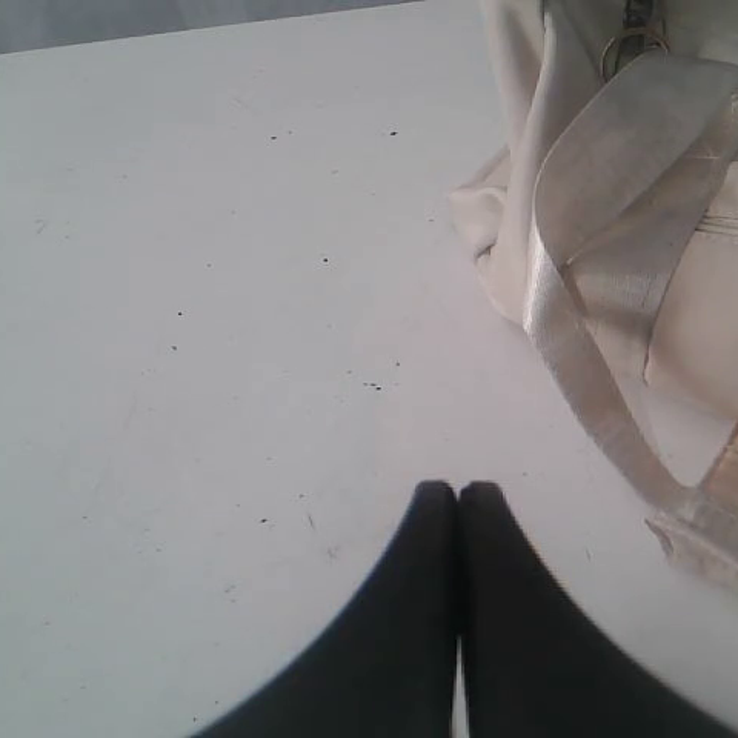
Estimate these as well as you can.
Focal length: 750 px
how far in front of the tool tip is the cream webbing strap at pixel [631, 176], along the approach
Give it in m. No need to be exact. 0.17 m
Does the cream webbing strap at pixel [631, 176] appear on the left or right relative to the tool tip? right
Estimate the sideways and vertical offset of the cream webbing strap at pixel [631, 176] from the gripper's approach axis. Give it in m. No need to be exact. right 0.06 m and up 0.03 m
